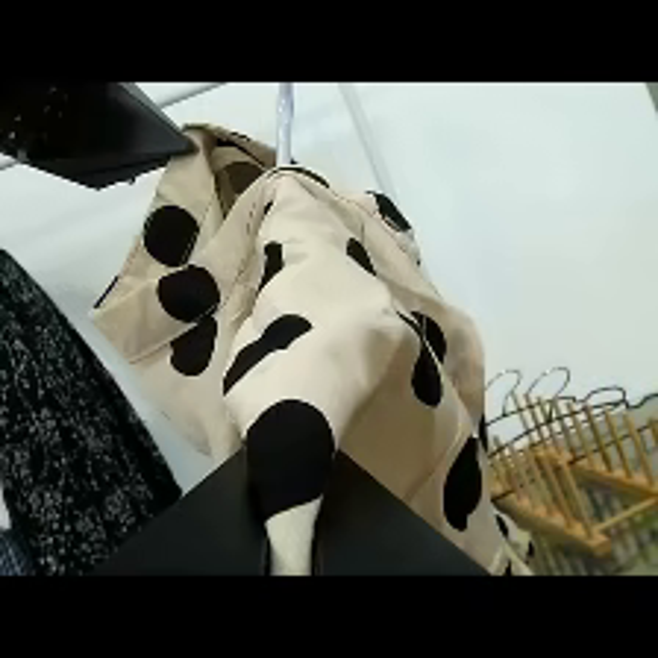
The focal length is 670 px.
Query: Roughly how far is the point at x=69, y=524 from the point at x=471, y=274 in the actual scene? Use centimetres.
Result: Close to 81.1 centimeters.
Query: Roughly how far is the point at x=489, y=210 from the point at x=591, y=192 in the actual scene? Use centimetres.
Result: Close to 17.6 centimeters.
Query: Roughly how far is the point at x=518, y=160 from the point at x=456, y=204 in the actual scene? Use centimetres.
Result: Close to 12.7 centimeters.
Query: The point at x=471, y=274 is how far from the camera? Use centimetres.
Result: The depth is 121.0 centimeters.
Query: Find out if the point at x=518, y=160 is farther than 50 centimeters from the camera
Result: yes
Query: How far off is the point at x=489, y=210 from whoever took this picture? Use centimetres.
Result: I'd estimate 119.6 centimeters.
